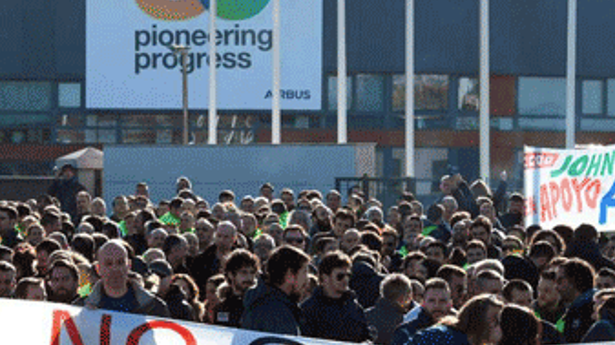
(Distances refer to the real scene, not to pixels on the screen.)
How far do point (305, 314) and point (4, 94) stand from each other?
43.8 m

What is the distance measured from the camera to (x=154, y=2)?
52.3m

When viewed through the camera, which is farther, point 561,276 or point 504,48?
point 504,48

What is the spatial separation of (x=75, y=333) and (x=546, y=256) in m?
6.03

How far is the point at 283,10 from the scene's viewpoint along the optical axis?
2070 inches

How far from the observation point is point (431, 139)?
2121 inches

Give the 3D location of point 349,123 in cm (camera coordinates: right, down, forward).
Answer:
(117, -138, 5392)

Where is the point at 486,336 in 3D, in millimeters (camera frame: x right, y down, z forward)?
(858, 790, 9302)

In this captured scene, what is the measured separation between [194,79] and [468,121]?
7.82 metres

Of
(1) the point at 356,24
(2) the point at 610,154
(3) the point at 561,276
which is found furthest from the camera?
(1) the point at 356,24

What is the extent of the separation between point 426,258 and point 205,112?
126 ft

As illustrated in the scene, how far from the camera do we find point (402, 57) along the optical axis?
5334cm

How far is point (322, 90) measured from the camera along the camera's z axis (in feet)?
174

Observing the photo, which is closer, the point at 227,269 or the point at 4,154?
the point at 227,269

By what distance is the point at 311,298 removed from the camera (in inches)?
432

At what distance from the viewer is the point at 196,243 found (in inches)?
637

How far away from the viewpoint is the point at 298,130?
53.5 m

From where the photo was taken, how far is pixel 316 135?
53512mm

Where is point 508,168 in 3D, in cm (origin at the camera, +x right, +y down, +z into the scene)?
(561, -10, 5429)

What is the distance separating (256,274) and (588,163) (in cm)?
857

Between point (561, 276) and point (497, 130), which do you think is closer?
point (561, 276)

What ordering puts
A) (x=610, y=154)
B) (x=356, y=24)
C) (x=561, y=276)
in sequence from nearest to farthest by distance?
(x=561, y=276), (x=610, y=154), (x=356, y=24)

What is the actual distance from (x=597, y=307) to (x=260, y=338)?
228cm
